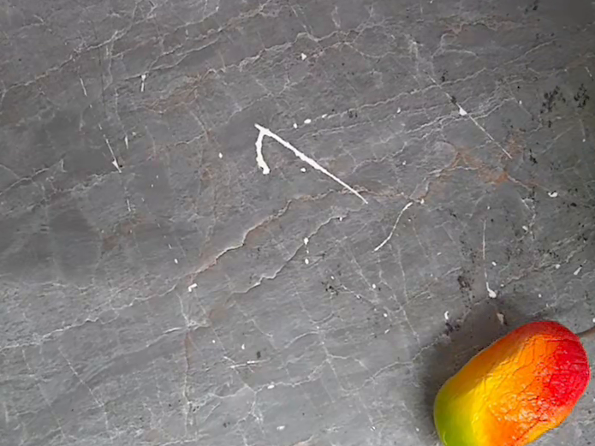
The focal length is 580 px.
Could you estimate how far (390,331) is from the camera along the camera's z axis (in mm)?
305

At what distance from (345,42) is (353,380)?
0.168 m

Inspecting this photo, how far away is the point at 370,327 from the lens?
0.990 feet

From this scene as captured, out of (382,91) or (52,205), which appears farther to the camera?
(382,91)

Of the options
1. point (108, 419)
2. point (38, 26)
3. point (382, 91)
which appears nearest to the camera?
point (108, 419)

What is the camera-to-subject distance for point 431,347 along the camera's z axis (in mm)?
309

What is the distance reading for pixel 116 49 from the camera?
0.287 m

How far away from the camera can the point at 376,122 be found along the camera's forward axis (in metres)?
0.323

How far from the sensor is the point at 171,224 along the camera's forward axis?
28.0 cm

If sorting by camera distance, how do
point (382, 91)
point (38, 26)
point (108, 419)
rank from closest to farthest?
point (108, 419), point (38, 26), point (382, 91)

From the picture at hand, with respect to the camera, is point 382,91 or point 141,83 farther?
point 382,91

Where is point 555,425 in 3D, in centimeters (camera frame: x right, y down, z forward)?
(11.8, 9.0, 29.6)

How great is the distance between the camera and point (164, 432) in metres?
0.262

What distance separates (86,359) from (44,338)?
0.84 inches

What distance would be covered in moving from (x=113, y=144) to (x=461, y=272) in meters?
0.191

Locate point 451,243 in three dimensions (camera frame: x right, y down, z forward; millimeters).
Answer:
(77, 10, 323)

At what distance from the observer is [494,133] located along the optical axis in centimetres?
34.3

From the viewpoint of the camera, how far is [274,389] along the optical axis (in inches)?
11.08

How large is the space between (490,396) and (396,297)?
6.0cm

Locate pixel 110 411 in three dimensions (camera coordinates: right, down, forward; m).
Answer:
(-0.088, 0.082, 0.256)

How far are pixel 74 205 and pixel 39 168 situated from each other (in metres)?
0.024

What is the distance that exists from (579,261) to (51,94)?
0.292 m

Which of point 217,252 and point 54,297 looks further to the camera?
point 217,252
